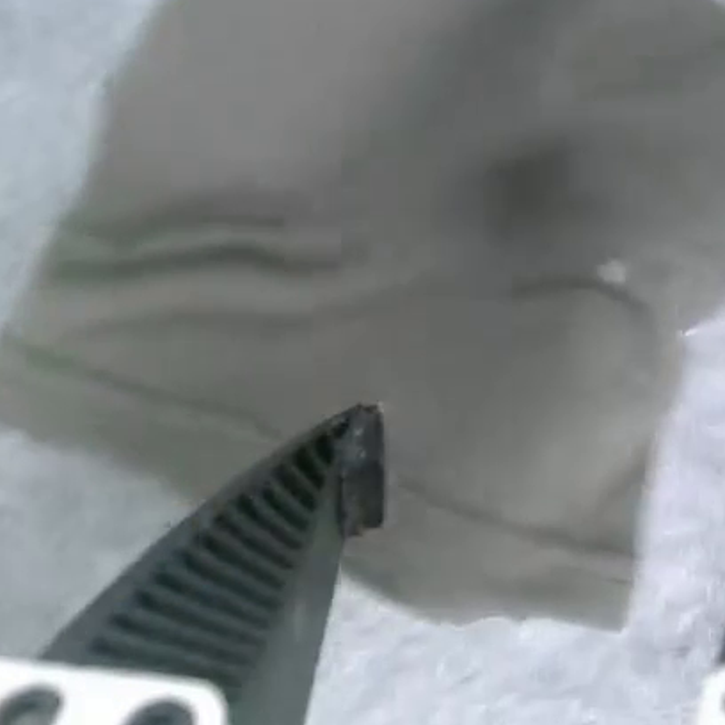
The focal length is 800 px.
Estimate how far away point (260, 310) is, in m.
0.213
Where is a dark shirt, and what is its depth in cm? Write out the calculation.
Position in the image: (429, 230)
Edge pixels: (108, 87), (681, 343)
Apparent size = sqrt((681 - 108)^2 + (343 - 87)^2) = 628 px
True size: about 16.8 cm
Depth = focal length * true size / apparent size = 800 * 16.8 / 628 = 21.4 cm
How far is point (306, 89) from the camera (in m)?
0.203
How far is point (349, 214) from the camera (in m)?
0.211
